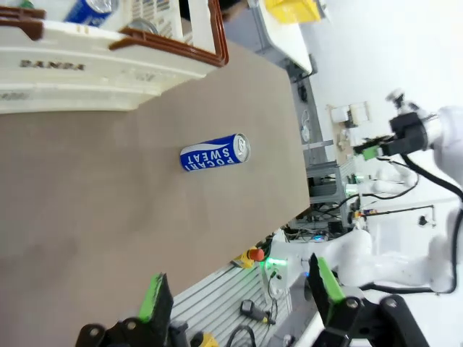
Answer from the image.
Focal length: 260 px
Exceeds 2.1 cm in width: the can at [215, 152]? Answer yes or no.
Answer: Yes
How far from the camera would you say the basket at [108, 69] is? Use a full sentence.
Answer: The z-distance from the camera to the basket at [108, 69] is 24.0 cm.
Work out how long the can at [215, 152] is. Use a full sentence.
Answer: The longest measurement of the can at [215, 152] is around 13.8 cm.
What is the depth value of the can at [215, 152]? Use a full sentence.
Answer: From the lens, the can at [215, 152] is about 44.9 cm away.
